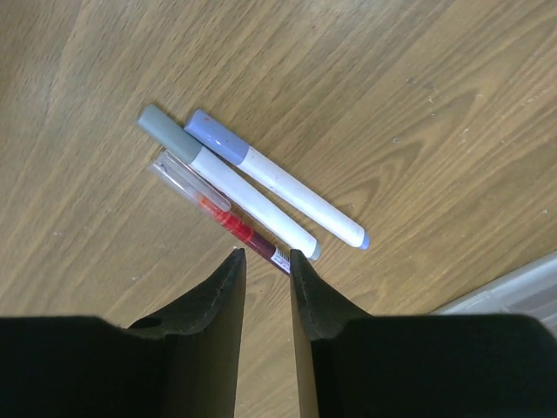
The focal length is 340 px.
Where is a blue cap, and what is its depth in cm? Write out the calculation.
Location: (217, 137)
Edges: (190, 118), (244, 158)
Apparent size = √((244 - 190)² + (158 - 118)²) = 67 px
Physical size ≈ 3.1 cm
Distance from the camera = focal length · physical size / apparent size = 340 · 3.1 / 67 = 15.7 cm
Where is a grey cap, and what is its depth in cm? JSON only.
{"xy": [165, 130], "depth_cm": 15.6}
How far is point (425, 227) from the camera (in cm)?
21.5
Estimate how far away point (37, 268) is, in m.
0.197
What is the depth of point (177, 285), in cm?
21.5
